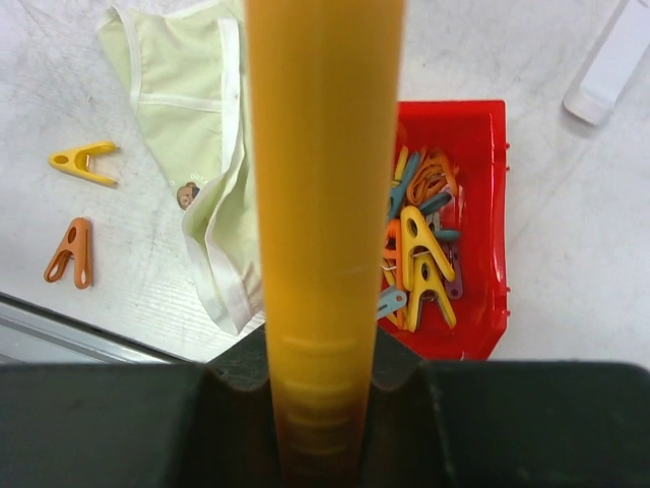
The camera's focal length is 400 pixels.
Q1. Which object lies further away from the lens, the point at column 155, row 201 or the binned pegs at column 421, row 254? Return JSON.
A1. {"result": "point at column 155, row 201"}

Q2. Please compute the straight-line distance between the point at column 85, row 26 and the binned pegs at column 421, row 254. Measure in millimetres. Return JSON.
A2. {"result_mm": 344}

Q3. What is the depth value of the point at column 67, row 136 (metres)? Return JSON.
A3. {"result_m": 0.341}

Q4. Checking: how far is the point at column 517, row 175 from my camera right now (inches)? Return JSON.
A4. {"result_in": 12.4}

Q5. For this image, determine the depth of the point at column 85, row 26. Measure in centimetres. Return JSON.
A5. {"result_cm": 34.4}

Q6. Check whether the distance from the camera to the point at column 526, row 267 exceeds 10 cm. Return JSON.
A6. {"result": true}

